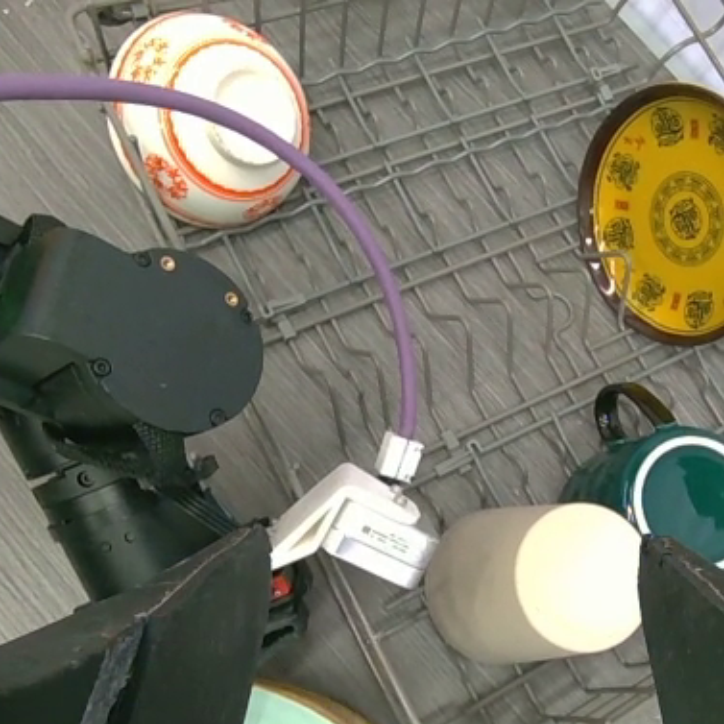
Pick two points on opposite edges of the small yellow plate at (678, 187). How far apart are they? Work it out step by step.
Real size ≈ 14.7 cm
Opposite edges: (654, 87), (705, 340)
Apparent size = √((705 - 654)² + (340 - 87)²) = 258 px
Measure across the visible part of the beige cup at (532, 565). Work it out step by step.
Real size ≈ 6.4 cm
Opposite edges: (529, 508), (538, 660)
Apparent size = √((538 - 529)² + (660 - 508)²) = 152 px
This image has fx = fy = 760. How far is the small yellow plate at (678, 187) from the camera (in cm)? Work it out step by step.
Distance from the camera = focal length · real size / apparent size = 760 · 14.7 / 258 = 43.3 cm
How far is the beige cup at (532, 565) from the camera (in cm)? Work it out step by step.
Distance from the camera = focal length · real size / apparent size = 760 · 6.4 / 152 = 32.0 cm
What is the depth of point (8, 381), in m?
0.23
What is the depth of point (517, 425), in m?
0.47
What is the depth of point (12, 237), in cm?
23.2
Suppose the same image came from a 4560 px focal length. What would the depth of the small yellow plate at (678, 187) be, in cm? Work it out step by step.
Distance from the camera = focal length · real size / apparent size = 4560 · 14.7 / 258 = 259.8 cm
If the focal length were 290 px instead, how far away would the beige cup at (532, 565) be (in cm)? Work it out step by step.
Distance from the camera = focal length · real size / apparent size = 290 · 6.4 / 152 = 12.2 cm
